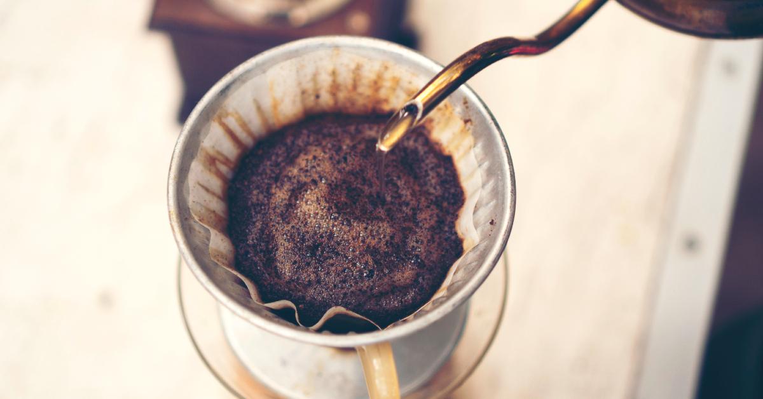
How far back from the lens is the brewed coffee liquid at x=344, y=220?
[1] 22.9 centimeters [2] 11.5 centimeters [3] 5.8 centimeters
1
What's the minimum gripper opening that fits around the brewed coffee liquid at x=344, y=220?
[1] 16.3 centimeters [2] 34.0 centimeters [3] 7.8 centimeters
3
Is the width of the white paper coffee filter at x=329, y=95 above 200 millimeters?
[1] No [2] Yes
1
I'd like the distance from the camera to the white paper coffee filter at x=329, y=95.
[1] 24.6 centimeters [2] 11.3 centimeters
1
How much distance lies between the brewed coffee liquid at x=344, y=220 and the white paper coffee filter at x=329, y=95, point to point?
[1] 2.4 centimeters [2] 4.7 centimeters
2
